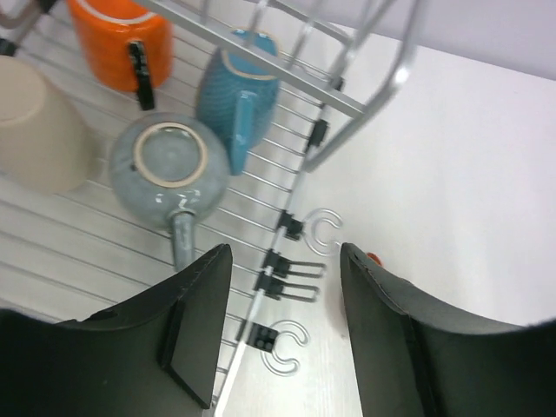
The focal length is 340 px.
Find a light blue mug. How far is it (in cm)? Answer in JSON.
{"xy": [238, 91], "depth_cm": 28.0}
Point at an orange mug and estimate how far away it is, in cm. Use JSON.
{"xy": [126, 39], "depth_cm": 27.7}
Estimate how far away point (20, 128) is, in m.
0.218
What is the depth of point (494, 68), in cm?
57.7
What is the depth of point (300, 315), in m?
0.386
